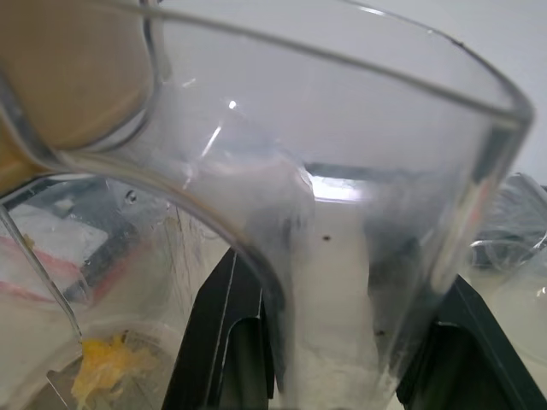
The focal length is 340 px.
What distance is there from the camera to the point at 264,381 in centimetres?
6.9

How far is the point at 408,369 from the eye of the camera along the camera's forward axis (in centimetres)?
6.6

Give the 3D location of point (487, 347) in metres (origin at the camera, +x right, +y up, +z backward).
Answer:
(0.039, -0.026, -0.061)

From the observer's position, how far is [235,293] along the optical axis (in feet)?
0.211

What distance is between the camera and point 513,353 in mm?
63

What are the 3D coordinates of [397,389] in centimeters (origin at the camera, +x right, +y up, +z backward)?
(2.7, -4.0, -7.1)

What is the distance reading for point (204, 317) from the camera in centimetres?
5.9

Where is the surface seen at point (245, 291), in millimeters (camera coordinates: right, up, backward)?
(-5, -17, -65)

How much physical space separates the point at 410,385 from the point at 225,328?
0.132 feet

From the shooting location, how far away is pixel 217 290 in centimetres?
6.5

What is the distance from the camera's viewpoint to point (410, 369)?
65mm

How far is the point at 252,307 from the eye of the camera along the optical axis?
62 mm

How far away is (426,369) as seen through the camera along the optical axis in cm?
6.5

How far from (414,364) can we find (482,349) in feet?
0.041
